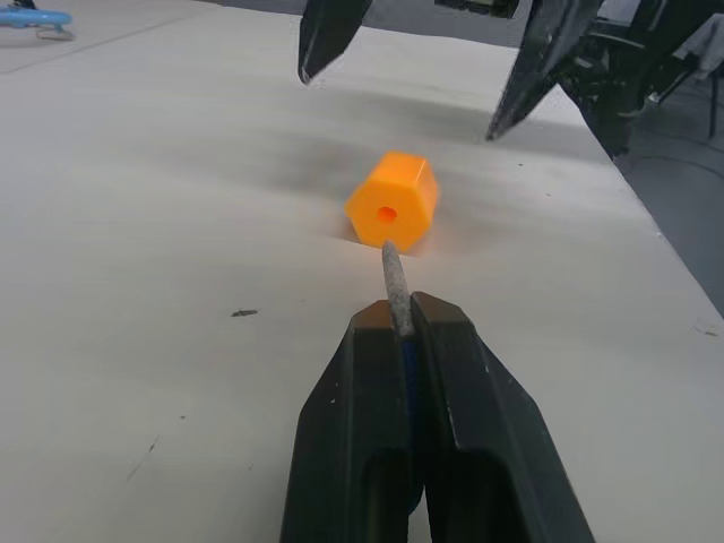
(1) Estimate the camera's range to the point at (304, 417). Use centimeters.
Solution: 6.7
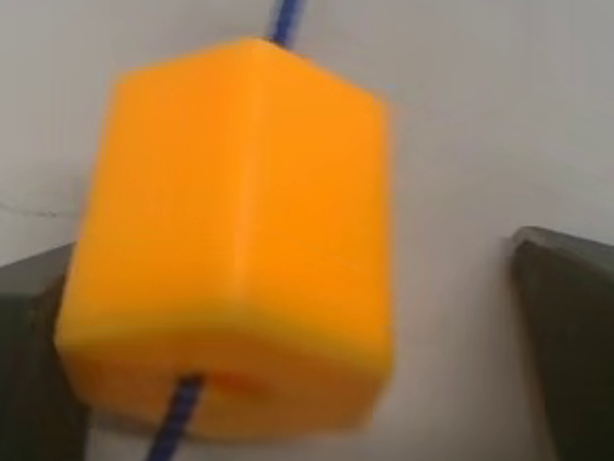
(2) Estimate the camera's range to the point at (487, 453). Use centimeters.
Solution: 9.2
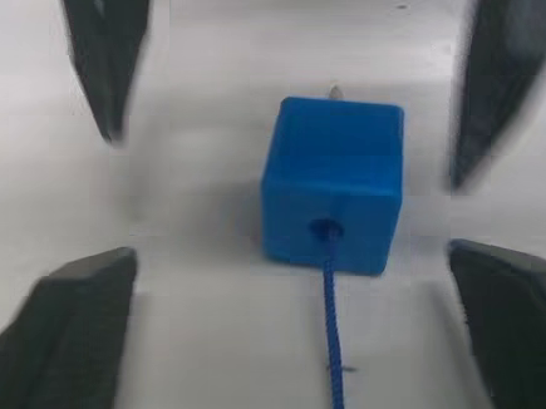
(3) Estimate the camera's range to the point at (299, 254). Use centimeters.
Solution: 11.6
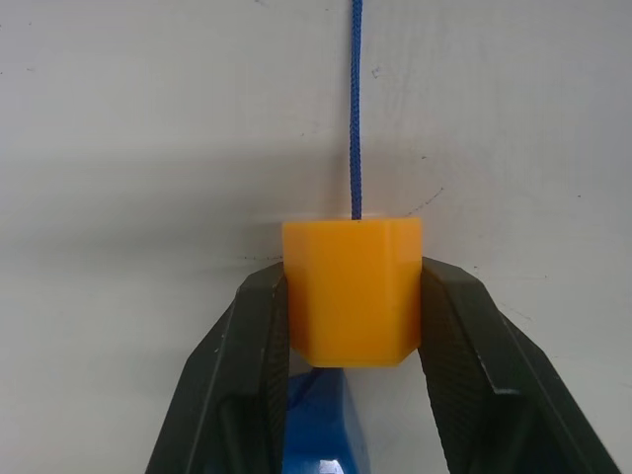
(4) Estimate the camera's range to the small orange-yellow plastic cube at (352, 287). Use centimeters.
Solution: 8.0
